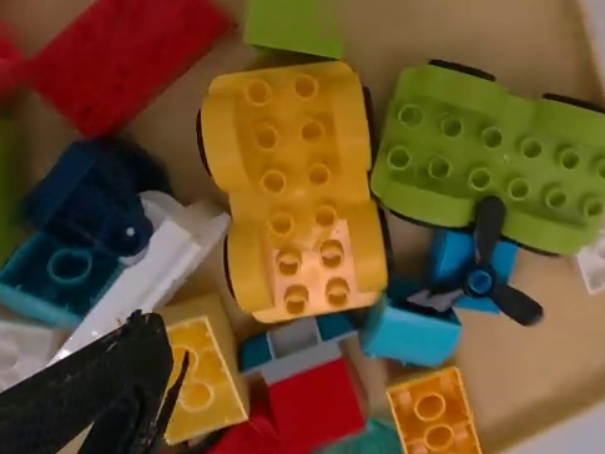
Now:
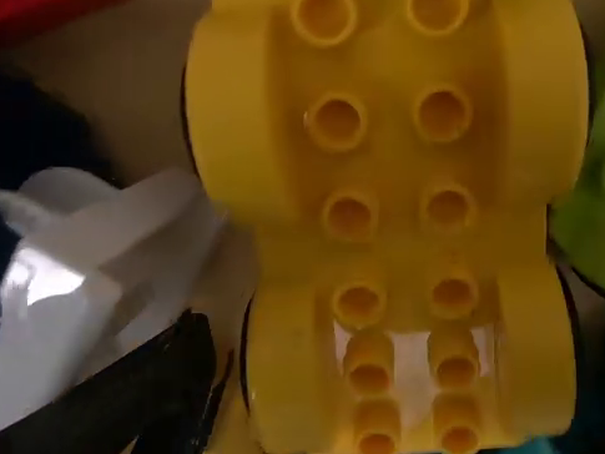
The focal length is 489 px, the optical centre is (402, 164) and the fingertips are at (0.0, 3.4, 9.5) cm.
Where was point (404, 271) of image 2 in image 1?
[306, 208]
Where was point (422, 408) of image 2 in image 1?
[317, 285]
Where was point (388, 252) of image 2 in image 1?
[293, 200]
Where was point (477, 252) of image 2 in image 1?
[339, 197]
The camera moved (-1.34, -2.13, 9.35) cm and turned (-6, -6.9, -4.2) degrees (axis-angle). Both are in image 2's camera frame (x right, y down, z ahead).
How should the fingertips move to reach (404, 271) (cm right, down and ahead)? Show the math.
Match in image 1: (306, 208)
Lens distortion: small
Without the rotation = (306, 208) rotated by (6, 6.9, 4.2) degrees = (365, 151)
Disparity in y = 151 - 271 = -120 px
Pixels from centre = 151 - 164 = -13 px
Depth = (focal length * move down - pixels from centre * move ahead) / disparity = (489 * (-2.13) - (-13) * 9.35) / (-120) = (-1041.57 - (-121.55)) / (-120) = -920.02 / (-120) = 7.7 cm
Right of the camera = (x - centre x) * depth / focal length = (404 - 402) * 7.7 / 489 = 0.0 cm
Down from the camera = (y - centre y) * depth / focal length = (271 - 164) * 7.7 / 489 = 1.7 cm
Offset = (right, down, depth) - fingertips = (0.0, 1.7, 7.7) - (0.0, 3.4, 9.5) = (0.0, -1.7, -1.8) cm
Would the fingertips close on that exact spot? no
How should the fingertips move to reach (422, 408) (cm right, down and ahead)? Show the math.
Match in image 1: (317, 285)
Lens distortion: small
Without the rotation = (317, 285) rotated by (6, 6.9, 4.2) degrees = (371, 226)
Disparity in y = 226 - 408 = -182 px
Pixels from centre = 226 - 164 = 62 px
Depth = (focal length * move down - pixels from centre * move ahead) / disparity = (489 * (-2.13) - 62 * 9.35) / (-182) = (-1041.57 - 579.7) / (-182) = -1621.27 / (-182) = 8.9 cm
Right of the camera = (x - centre x) * depth / focal length = (422 - 402) * 8.9 / 489 = 0.4 cm
Down from the camera = (y - centre y) * depth / focal length = (408 - 164) * 8.9 / 489 = 4.4 cm
Offset = (right, down, depth) - fingertips = (0.4, 4.4, 8.9) - (0.0, 3.4, 9.5) = (0.4, 1.0, -0.6) cm
Would the fingertips close on that exact spot? yes
